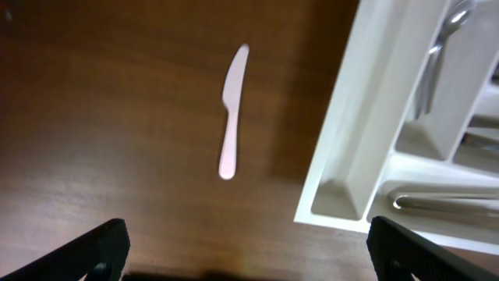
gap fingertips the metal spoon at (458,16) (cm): 37.6
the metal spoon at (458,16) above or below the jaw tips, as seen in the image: above
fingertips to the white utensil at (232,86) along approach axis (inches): 9.7
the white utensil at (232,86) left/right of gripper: left
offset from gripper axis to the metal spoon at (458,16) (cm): 25.2 to the right, 7.5 up
